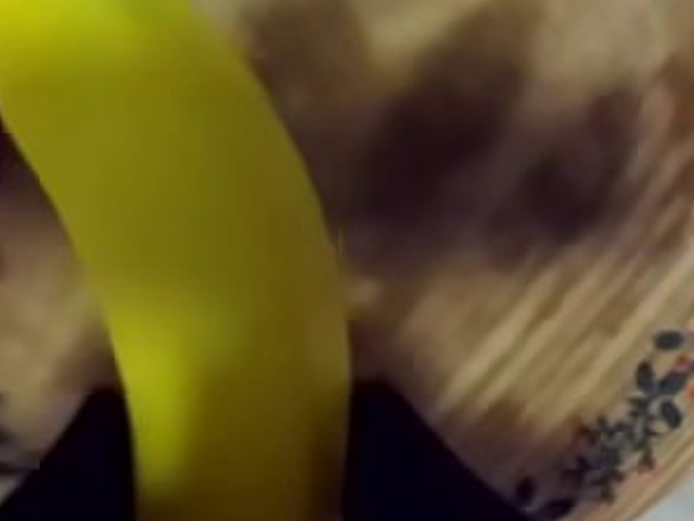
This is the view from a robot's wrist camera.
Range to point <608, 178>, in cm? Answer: 23.0 cm
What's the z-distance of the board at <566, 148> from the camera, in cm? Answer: 23.1 cm
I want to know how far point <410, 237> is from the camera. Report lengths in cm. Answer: 23.7 cm
